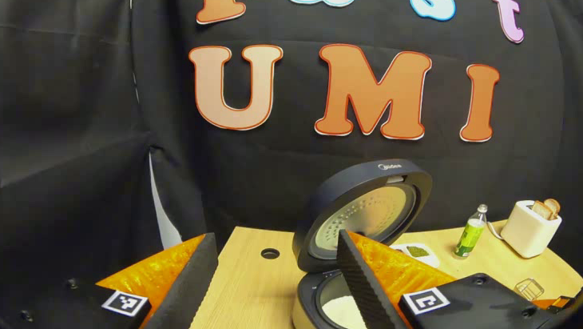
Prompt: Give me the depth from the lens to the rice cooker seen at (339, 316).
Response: around 16.2 in

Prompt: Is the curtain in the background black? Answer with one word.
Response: Yes

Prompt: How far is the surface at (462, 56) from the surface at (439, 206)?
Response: around 24.3 in

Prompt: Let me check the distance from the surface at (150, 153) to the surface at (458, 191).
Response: around 48.0 in

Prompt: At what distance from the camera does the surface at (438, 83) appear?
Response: around 27.7 in

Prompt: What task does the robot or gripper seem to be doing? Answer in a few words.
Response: Handling a rice cooker

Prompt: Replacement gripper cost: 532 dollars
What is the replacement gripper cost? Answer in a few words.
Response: 532 dollars

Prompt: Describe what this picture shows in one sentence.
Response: A two-fingered gripper with orange pads and black-and-white markers reaches over a wooden table holding an open rice cooker, a green-labelled bottle and a white toaster, in front of a black curtain with large letters on it.

